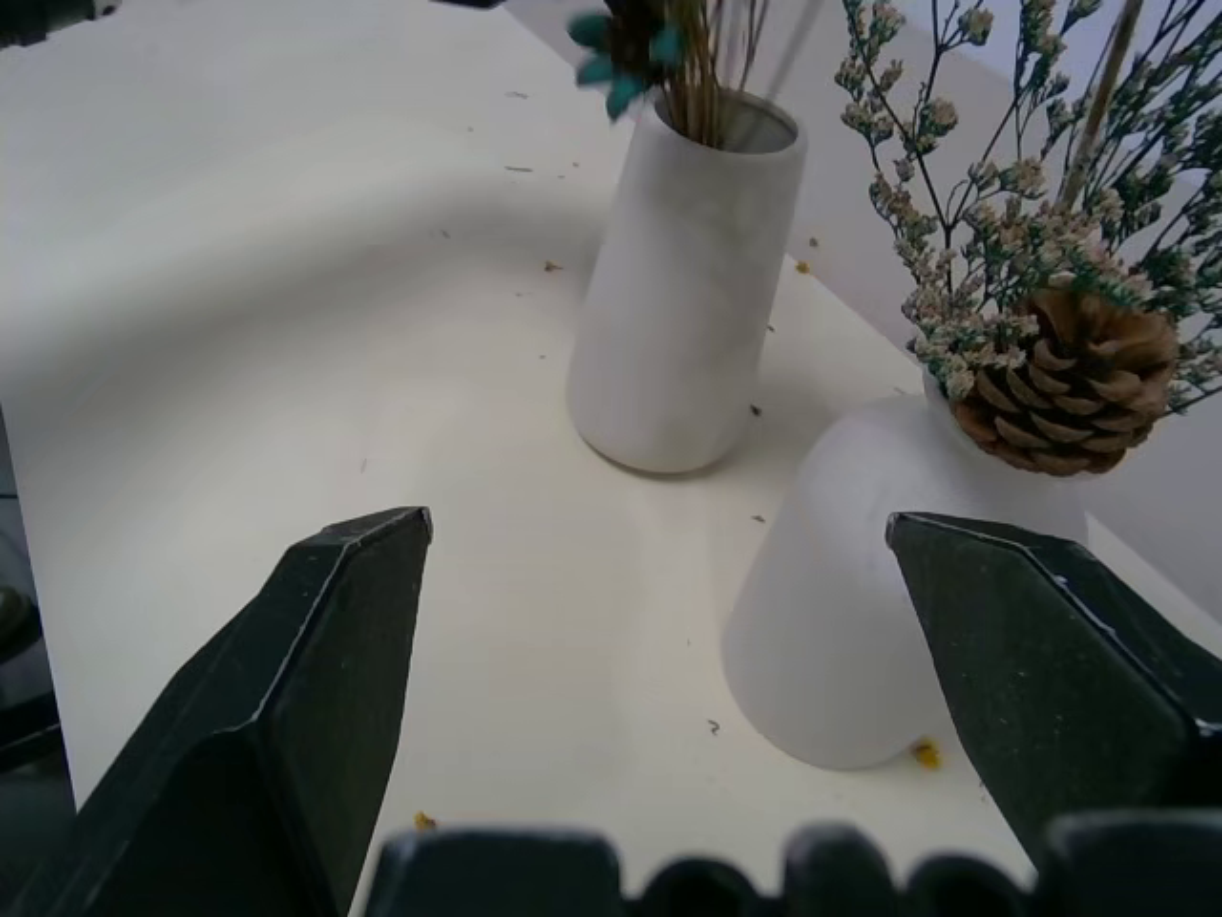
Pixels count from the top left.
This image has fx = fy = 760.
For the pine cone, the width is 4 cm.
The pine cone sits 14 cm from the camera.
